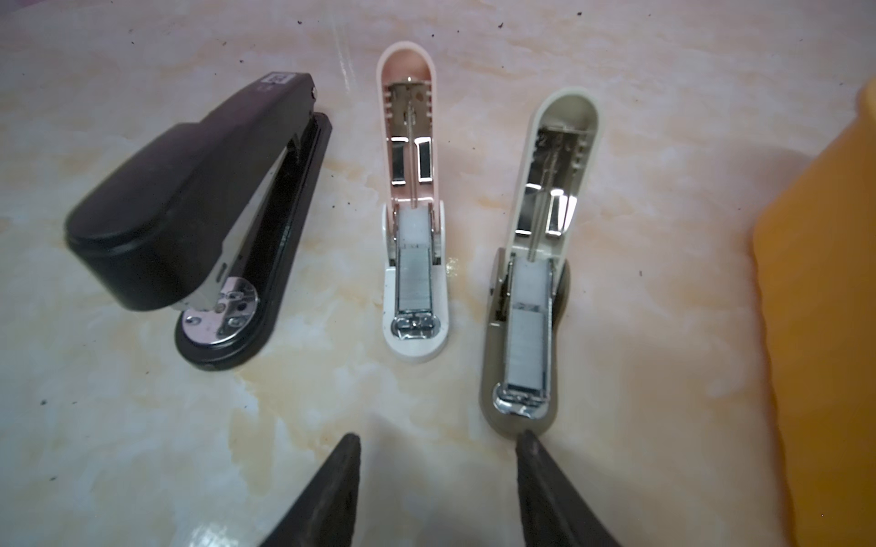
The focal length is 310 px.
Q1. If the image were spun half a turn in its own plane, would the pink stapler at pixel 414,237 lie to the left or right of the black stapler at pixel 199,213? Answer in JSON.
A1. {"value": "left"}

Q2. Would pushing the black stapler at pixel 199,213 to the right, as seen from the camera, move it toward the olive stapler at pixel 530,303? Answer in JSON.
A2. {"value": "yes"}

